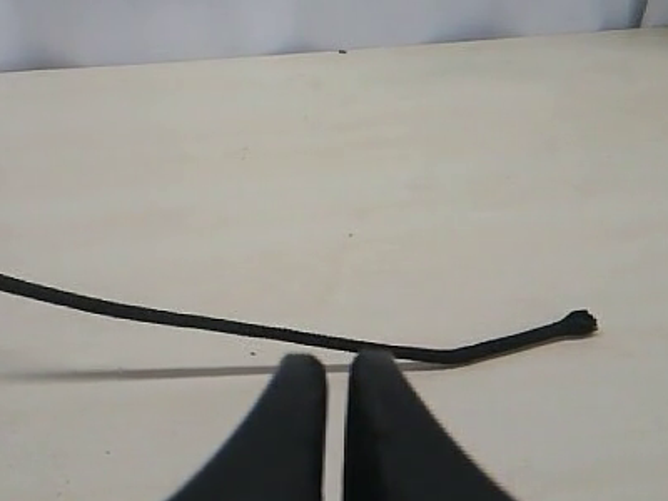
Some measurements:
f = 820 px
### Which is further off, the surface at x=388, y=161 or the surface at x=602, y=258?
surface at x=388, y=161

### The surface at x=506, y=281 — depth (meters)? Number only.
0.452

### The surface at x=568, y=229 closer than 0.26 m to the lens?
No

### Is the surface at x=404, y=94 out past 0.9 m from the camera?
No

### Give me the depth of the surface at x=60, y=59. Answer in meters. Number only.
0.682

### From the camera, how far is the surface at x=541, y=129 (meters)? Number only.
0.598

